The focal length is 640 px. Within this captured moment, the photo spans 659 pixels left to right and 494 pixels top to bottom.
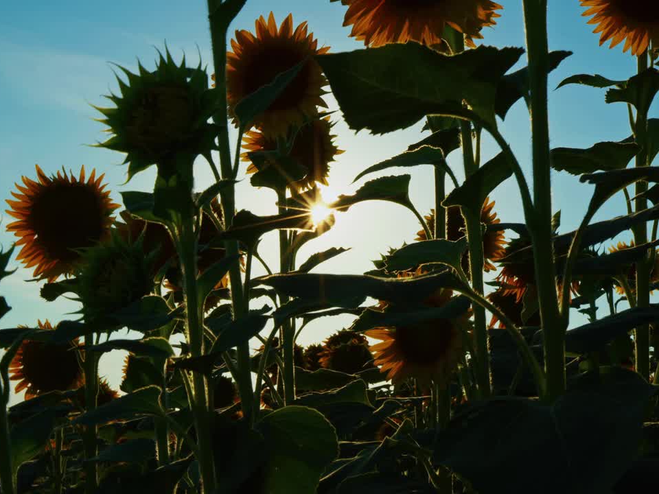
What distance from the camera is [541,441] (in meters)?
0.78

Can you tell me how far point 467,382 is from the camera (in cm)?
168

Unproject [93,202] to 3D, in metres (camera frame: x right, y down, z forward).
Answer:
(-1.03, -0.20, 2.80)

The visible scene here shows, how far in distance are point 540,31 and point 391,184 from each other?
1.97 ft

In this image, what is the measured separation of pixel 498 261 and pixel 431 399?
0.94 meters

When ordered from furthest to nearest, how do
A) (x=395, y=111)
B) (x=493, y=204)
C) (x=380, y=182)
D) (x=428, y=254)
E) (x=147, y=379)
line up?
1. (x=493, y=204)
2. (x=147, y=379)
3. (x=380, y=182)
4. (x=428, y=254)
5. (x=395, y=111)

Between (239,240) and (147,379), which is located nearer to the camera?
(239,240)

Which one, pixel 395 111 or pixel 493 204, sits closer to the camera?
pixel 395 111

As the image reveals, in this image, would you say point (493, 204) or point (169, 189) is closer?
point (169, 189)

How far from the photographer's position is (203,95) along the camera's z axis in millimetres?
1328

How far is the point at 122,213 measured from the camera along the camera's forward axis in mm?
2373

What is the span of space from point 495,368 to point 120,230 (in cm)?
146

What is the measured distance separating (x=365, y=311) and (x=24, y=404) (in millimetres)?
1368

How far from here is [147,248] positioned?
2.47 metres

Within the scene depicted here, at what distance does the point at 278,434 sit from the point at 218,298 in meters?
1.46

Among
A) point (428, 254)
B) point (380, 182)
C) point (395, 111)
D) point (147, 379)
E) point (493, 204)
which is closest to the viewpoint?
point (395, 111)

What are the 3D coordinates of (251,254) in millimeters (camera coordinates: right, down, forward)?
(-173, 17, 1424)

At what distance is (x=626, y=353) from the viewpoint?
2.24 metres

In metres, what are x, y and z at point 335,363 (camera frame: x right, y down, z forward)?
(0.03, 0.65, 3.58)

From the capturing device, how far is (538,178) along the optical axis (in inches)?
40.9

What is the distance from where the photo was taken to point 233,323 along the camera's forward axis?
1199 mm

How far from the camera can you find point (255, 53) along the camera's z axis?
8.17 ft

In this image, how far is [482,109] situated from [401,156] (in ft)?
0.81
